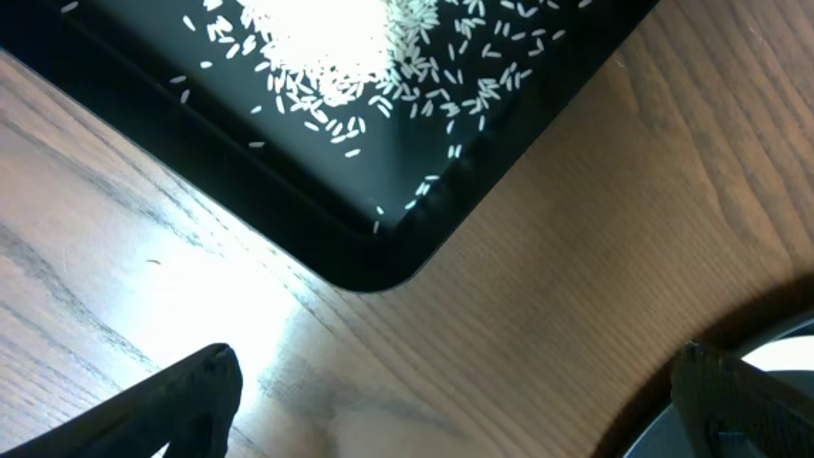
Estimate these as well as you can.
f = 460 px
Q1. Find the gripper displacement, left-right and up-down in the camera view, that aligns it with the shallow black tray located at (90, 47). I need it in cm. Tell me briefly.
A1. Shift it 14.0 cm left and 4.9 cm up.

Q2. How far in front of the tool tip does the shallow black tray located at (90, 47) sit along the tool axis, ignoring sideways offset in cm? Tell me briefly.
A2. 11.2 cm forward.

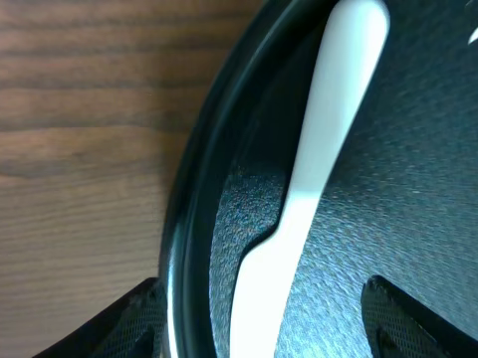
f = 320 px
Q3. Find the gripper displacement, left-right and up-down in the camera view, that aligns it with the white utensil handle. I need it in cm. Tell me briefly.
A3. Shift it 3.3 cm right and 6.7 cm up.

Q4. How far in front of the tool tip does the white utensil handle sit along the tool axis, ignoring sideways offset in cm? Tell me briefly.
A4. 5.7 cm forward.

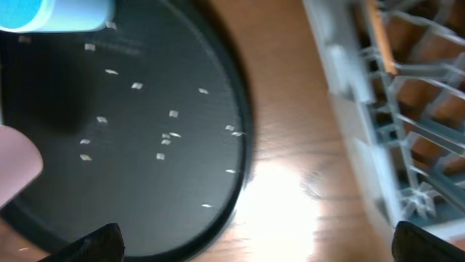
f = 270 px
Q5. How far in front of the tool tip does the pink cup sit along the tool axis, ignoring sideways offset in cm? Tell me briefly.
A5. 13.5 cm forward.

